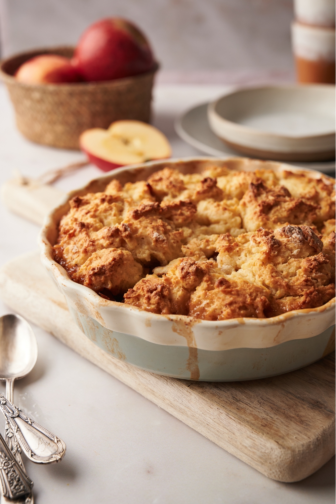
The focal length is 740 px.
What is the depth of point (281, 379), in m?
0.43
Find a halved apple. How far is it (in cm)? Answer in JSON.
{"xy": [124, 144], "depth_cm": 64.2}
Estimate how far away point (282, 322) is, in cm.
40.3
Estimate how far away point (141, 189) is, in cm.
48.5
